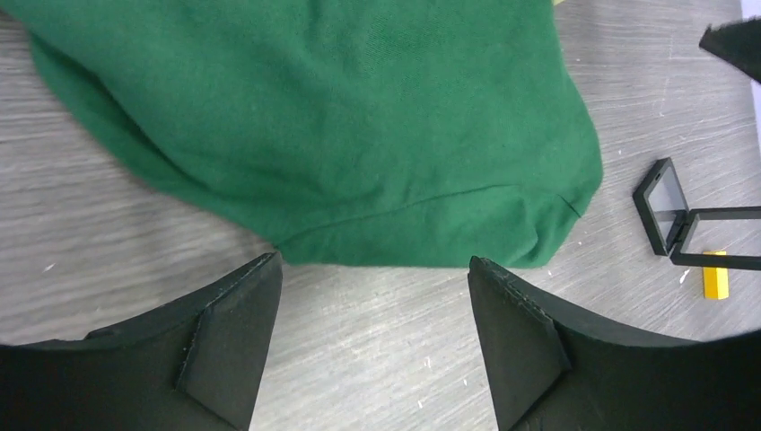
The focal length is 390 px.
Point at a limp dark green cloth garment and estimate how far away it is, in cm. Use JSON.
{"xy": [371, 126], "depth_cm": 15.7}
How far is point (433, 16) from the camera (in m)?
0.158
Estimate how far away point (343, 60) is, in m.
0.147
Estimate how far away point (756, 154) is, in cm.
53.0
